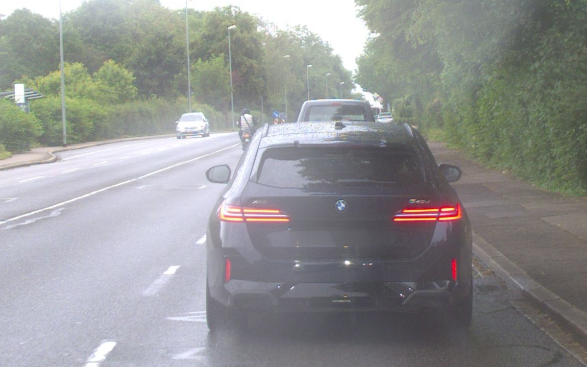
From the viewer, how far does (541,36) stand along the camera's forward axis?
28.8 metres

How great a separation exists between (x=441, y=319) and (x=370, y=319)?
453mm

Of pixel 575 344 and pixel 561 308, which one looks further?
pixel 561 308

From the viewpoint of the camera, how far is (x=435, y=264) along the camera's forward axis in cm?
1080

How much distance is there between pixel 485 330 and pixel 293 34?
7.44ft

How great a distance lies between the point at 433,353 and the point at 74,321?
11.2 feet

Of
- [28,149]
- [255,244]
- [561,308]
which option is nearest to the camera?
[255,244]

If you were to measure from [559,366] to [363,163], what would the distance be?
1.77 meters

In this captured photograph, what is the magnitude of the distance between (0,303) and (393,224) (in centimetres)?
457

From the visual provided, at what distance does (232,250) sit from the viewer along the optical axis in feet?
35.2

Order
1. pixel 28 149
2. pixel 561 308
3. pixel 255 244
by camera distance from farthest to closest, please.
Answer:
pixel 28 149, pixel 561 308, pixel 255 244

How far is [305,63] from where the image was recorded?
10.7 m

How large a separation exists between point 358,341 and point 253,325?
69 centimetres

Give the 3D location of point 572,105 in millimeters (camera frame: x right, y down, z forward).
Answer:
(4464, -1243, 26812)

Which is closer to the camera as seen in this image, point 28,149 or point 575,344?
point 575,344

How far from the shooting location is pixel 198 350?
1077cm

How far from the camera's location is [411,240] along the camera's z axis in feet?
35.3

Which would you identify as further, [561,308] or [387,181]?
[561,308]

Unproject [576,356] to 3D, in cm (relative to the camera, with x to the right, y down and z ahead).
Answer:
(182, 111, 1078)

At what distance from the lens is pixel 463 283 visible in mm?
10753

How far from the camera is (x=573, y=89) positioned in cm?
2726

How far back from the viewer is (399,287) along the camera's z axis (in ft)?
35.2

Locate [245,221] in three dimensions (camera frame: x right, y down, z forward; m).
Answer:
(-0.31, 0.24, 10.80)
